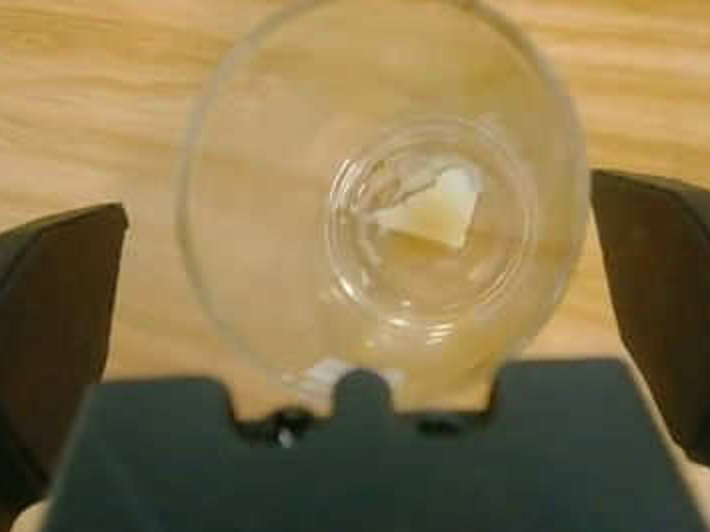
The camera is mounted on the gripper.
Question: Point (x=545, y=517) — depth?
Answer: I'd say 4.6 cm.

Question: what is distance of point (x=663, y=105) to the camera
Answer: That's 16.4 cm.

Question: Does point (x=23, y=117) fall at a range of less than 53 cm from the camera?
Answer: Yes.

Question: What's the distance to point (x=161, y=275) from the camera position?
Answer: I'd estimate 21.4 cm.

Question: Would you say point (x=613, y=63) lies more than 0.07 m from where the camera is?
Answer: Yes.

